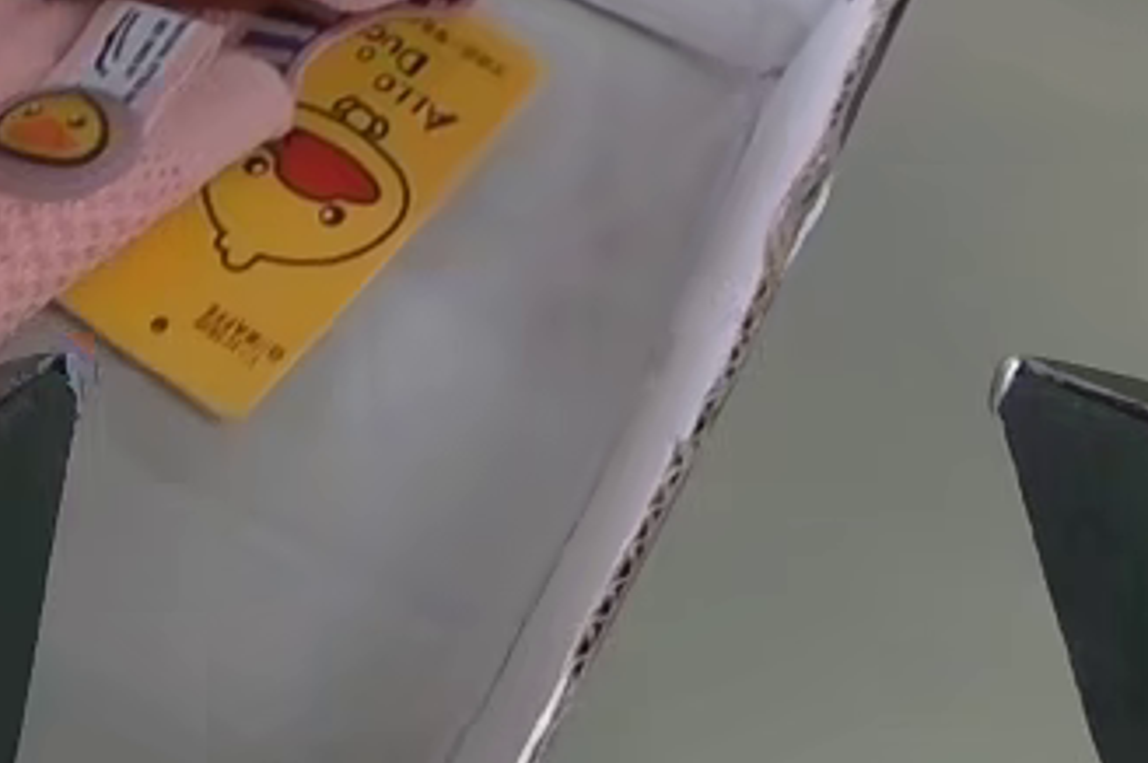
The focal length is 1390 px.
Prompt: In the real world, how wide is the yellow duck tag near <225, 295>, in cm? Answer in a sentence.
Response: From the image, the width of the yellow duck tag near <225, 295> is estimated at 2.6 centimeters.

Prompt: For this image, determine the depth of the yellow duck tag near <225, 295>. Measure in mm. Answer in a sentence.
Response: The distance from the camera to the yellow duck tag near <225, 295> is 205 millimeters.

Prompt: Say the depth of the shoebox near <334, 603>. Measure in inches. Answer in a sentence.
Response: The camera is separated from the shoebox near <334, 603> by 7.7 inches.

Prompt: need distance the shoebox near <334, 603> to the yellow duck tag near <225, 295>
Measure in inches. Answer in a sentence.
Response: The direct distance between the shoebox near <334, 603> and the yellow duck tag near <225, 295> works out to 1.9 inches.

